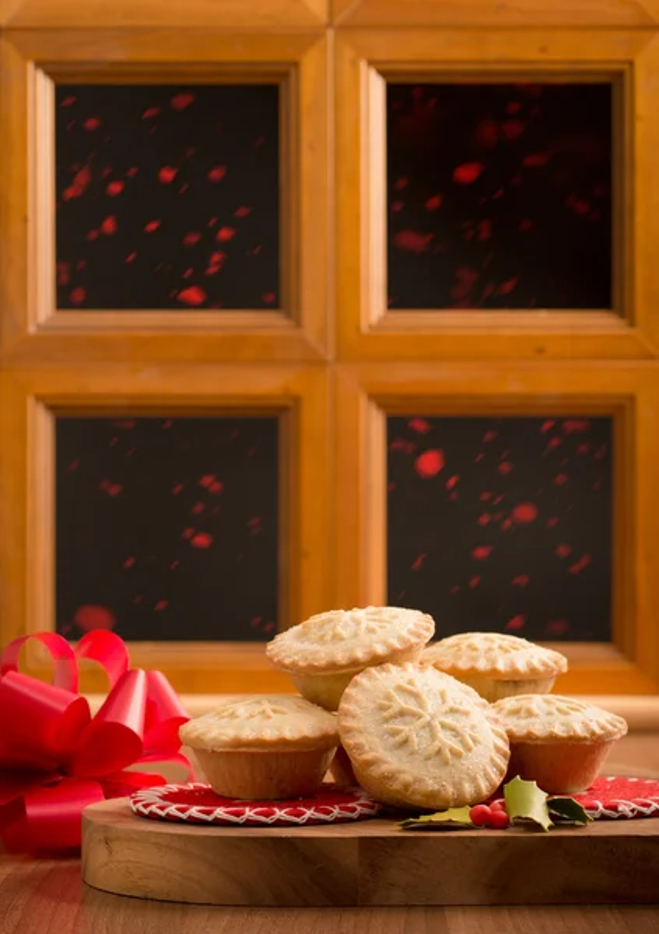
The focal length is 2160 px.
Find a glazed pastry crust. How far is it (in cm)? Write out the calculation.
Position in the image: (349, 639)
Edges: (268, 654), (433, 623)
Apparent size = sqrt((433 - 268)**2 + (654 - 623)**2) = 168 px
True size ~ 7.1 cm
Distance from the camera = focal length * true size / apparent size = 2160 * 7.1 / 168 = 91.3 cm
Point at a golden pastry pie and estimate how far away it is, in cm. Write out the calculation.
Position in the image: (421, 738)
Edges: (341, 698), (502, 777)
Apparent size = sqrt((502 - 341)**2 + (777 - 698)**2) = 179 px
True size ~ 7.2 cm
Distance from the camera = focal length * true size / apparent size = 2160 * 7.2 / 179 = 86.9 cm
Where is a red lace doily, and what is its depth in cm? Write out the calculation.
Position in the image: (251, 813)
Edges: (130, 800), (376, 810)
Apparent size = sqrt((376 - 130)**2 + (810 - 800)**2) = 246 px
True size ~ 10.0 cm
Distance from the camera = focal length * true size / apparent size = 2160 * 10.0 / 246 = 87.8 cm
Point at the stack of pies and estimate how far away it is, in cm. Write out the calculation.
Position in the image: (402, 716)
Edges: (181, 729), (617, 716)
Apparent size = sqrt((617 - 181)**2 + (729 - 716)**2) = 436 px
True size ~ 18.1 cm
Distance from the camera = focal length * true size / apparent size = 2160 * 18.1 / 436 = 89.7 cm
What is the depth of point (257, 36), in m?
1.347
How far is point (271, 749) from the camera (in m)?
0.884
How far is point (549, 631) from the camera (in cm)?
134.1
